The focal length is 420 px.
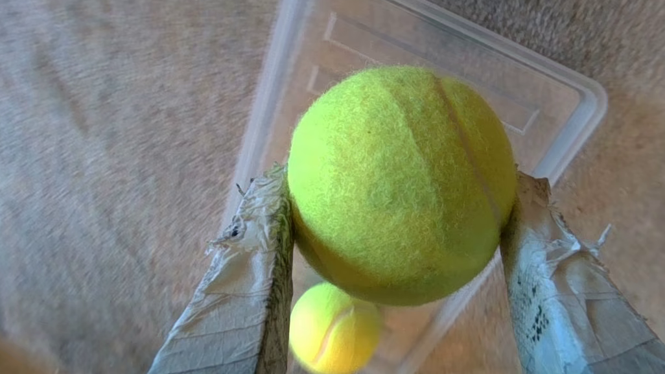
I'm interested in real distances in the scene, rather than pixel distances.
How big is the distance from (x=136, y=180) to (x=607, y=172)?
33.8 cm

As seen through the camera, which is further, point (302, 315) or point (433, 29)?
point (302, 315)

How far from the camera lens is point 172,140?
32.0cm

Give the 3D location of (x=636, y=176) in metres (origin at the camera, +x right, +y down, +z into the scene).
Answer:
(0.170, -0.006, 0.220)

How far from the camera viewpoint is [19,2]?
32.2cm

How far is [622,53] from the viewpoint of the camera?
0.204 meters

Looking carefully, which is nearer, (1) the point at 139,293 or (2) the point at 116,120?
(2) the point at 116,120

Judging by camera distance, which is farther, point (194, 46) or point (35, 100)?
point (35, 100)

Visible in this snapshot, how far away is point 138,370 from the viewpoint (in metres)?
0.440

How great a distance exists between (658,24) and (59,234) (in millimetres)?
483

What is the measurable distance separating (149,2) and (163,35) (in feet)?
0.072

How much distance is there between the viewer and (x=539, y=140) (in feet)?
0.753

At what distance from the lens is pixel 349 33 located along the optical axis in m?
0.246

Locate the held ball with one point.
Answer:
(402, 184)

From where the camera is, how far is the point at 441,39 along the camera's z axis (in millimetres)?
229

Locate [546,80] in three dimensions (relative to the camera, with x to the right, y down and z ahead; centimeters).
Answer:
(11.5, -5.8, 21.8)

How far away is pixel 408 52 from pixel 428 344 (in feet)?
0.689

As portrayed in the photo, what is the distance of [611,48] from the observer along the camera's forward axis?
204 millimetres

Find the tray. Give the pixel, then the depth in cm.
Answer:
(566, 92), 21.7 cm
